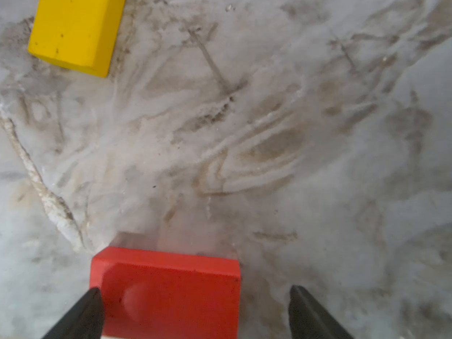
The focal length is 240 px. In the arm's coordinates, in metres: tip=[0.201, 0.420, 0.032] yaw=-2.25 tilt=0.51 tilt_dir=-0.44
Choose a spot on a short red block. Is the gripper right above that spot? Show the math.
Short red block: pixel (170, 307)
Where the gripper would land: (198, 300)
Error right in the picture ≈ -0.011 m
Error up in the picture ≈ -0.001 m
Picture right, in the arm's axes = (cos(yaw), sin(yaw)) = (cos(-2.25), sin(-2.25)) = (-0.628, -0.778)
Picture up, in the arm's axes = (-sin(yaw), cos(yaw)) = (0.778, -0.628)
Move = error right × picture right + error up × picture up = -0.011 × (-0.628, -0.778) + (-0.001) × (0.778, -0.628) = (0.006, 0.009) m
New position = tip + move = (0.201, 0.420) + (0.006, 0.009) = (0.207, 0.429) m
Distance to move = √(0.006² + 0.009²) = 0.011 m
Lined up (within 0.02 m)? 0.011 < 0.02, so yes
